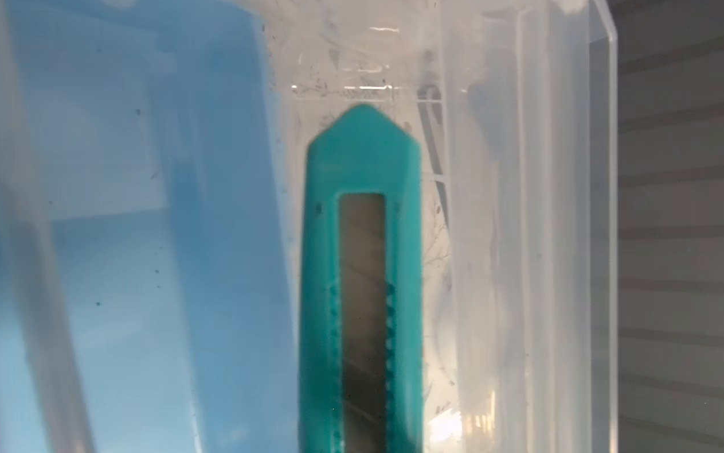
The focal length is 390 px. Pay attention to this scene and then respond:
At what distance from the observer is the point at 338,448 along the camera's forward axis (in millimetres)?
78

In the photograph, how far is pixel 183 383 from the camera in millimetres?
169

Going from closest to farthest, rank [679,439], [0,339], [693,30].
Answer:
[0,339]
[693,30]
[679,439]

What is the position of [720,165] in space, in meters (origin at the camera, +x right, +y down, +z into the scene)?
(0.365, -0.056, 0.402)

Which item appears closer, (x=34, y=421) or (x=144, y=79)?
(x=34, y=421)

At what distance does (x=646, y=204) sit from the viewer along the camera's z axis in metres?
0.443

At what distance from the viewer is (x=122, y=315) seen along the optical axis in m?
0.152

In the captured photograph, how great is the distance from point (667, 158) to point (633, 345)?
208 millimetres

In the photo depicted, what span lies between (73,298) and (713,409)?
0.605 meters

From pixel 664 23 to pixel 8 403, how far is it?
57.8 centimetres

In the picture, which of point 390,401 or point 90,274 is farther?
point 90,274

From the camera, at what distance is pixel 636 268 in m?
0.454

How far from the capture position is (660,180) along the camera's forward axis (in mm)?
432

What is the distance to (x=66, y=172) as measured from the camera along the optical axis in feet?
0.471

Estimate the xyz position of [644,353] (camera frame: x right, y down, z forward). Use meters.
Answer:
(0.344, 0.146, 0.458)

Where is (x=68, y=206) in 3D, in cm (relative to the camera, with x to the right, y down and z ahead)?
(-10.8, -0.6, 14.3)

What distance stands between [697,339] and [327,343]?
525mm

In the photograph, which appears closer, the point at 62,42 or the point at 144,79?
the point at 62,42

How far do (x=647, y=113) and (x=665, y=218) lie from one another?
0.357ft

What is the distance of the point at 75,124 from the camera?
14.7 cm

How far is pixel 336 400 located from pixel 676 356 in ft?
1.730

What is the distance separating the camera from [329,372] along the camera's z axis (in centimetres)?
8.2

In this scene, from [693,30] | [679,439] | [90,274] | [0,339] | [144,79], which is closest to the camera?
[0,339]
